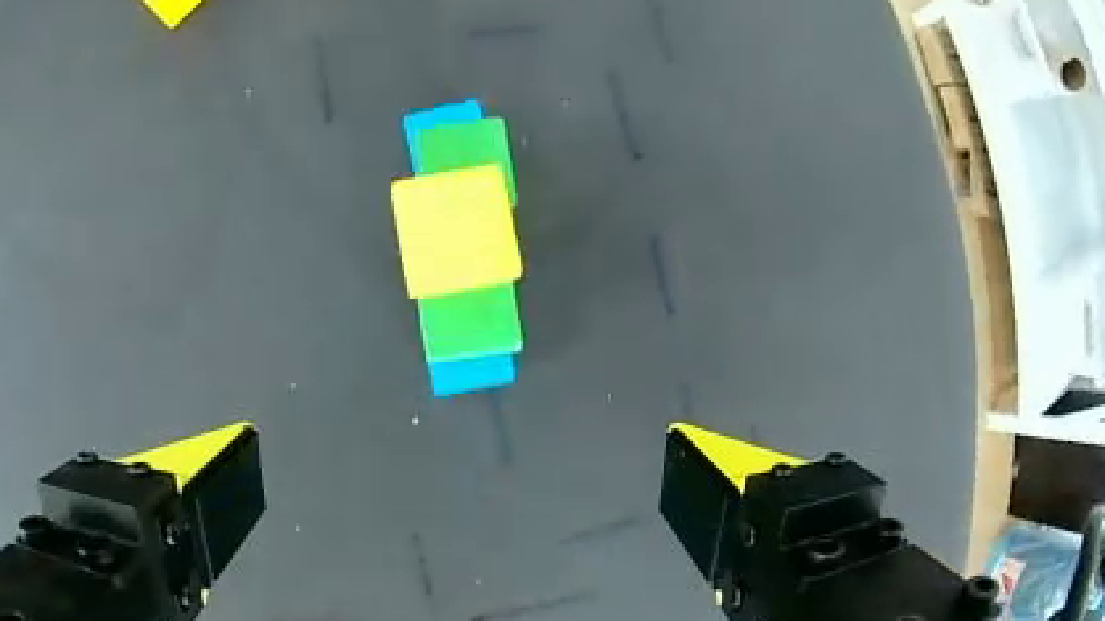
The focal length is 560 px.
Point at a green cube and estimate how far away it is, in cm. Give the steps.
Pixel: (469, 144)
Edges: (419, 161), (511, 161)
Apparent size = 511 − 419 = 92 px
Actual size ≈ 3.0 cm
Distance from the camera = focal length × actual size / apparent size = 560 × 3.0 / 92 = 18.3 cm
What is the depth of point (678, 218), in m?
0.242
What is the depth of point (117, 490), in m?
0.065
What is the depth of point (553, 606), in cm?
21.6
